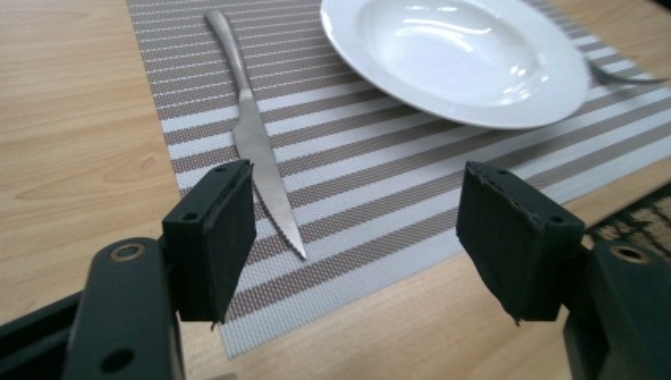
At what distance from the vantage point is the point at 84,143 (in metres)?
0.20

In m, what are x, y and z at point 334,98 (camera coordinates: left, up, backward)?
(0.001, 0.067, -0.252)

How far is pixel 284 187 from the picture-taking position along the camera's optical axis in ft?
0.66

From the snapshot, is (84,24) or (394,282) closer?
(394,282)

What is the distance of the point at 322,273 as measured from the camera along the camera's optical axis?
17.5 centimetres

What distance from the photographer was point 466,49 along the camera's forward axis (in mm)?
306

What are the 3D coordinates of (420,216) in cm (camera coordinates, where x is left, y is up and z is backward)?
(-5.0, -1.5, -20.3)

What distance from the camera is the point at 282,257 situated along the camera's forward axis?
0.582ft

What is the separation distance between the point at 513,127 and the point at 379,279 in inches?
4.92

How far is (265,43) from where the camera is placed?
0.28m

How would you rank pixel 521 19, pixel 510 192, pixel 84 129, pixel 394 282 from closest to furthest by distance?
pixel 510 192 < pixel 394 282 < pixel 84 129 < pixel 521 19

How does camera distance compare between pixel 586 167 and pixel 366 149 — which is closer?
pixel 366 149

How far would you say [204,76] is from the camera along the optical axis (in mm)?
246

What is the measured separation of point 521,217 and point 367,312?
10.7cm

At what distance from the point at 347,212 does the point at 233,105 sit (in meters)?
0.11

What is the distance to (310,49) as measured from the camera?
11.12 inches

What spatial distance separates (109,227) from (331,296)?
0.12m
